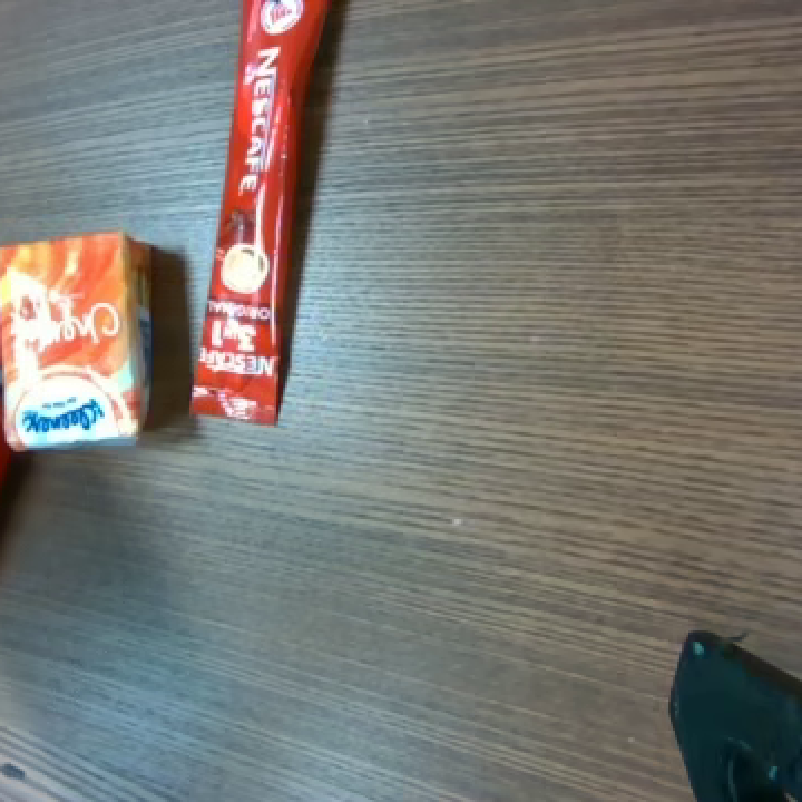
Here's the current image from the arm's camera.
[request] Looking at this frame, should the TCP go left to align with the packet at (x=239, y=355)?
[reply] yes
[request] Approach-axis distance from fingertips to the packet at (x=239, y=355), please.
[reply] 162 mm
